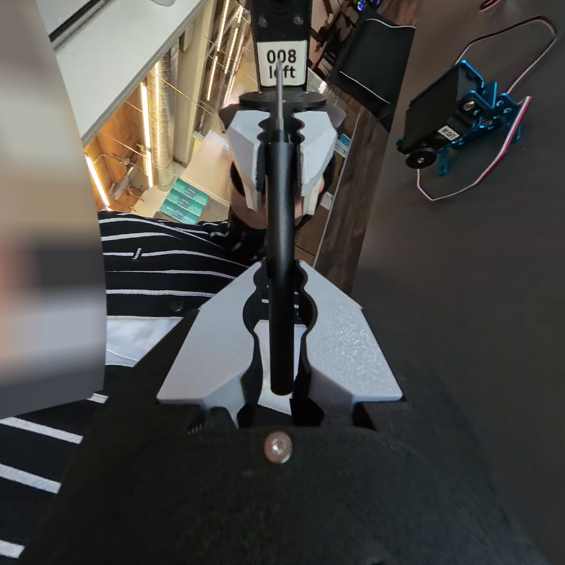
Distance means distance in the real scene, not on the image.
Can you estimate how far the point at 457,121 is from the point at 412,121? -> 36 mm
How far would I have to move to get from the point at 141,110 to the point at 129,202 in a straight line? -> 1859 mm
Estimate how far from the lens the point at 532,263 is. -> 129 mm
What's the range from the camera to the point at 431,298? -> 171 mm
Find the depth of the point at 141,110. -> 3403 mm
Can you tell how far the point at 112,190 is from the camera? -> 4193 mm
What is the true 3D distance from the point at 431,298 to the point at 532,263? -> 55 mm
Which has the lower depth value, the point at 412,121 or the point at 129,202? -> the point at 412,121
